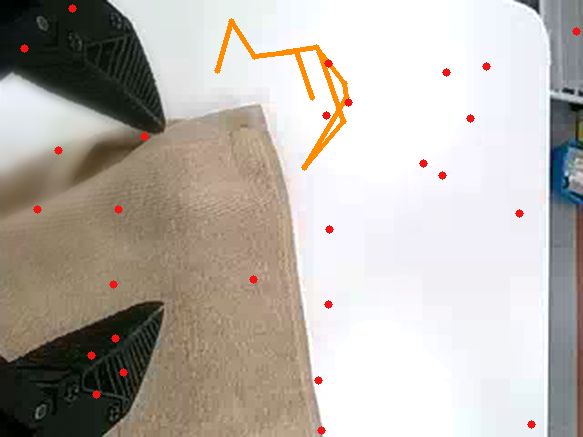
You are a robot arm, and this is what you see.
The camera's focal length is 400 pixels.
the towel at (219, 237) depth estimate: 247mm
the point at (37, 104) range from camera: 217mm
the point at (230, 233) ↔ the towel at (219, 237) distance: 7mm
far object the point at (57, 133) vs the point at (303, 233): the point at (303, 233)
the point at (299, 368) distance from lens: 271mm
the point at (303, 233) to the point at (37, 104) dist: 174mm
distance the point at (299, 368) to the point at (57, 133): 206mm
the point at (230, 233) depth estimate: 251mm
